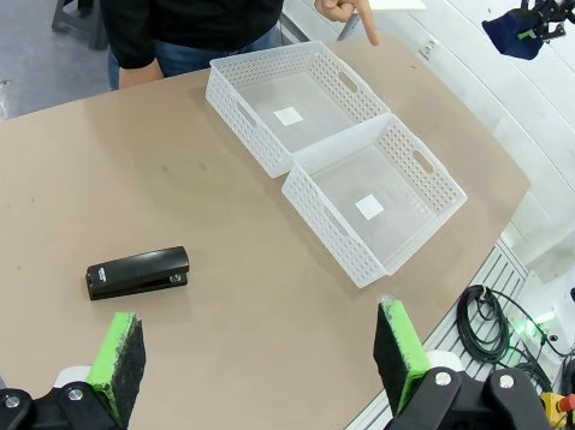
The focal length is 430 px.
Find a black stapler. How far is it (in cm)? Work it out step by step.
Position in the image: (162, 268)
Opposite edges: (86, 282), (188, 264)
Size in pixels = sqrt((188 - 86)^2 + (282 - 264)^2) = 104 px
Physical size: about 11.6 cm
Depth = focal length * physical size / size in pixels = 430 * 11.6 / 104 = 48.0 cm
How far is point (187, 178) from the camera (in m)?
0.615
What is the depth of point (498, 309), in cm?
87.2
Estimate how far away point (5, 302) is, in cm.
42.9
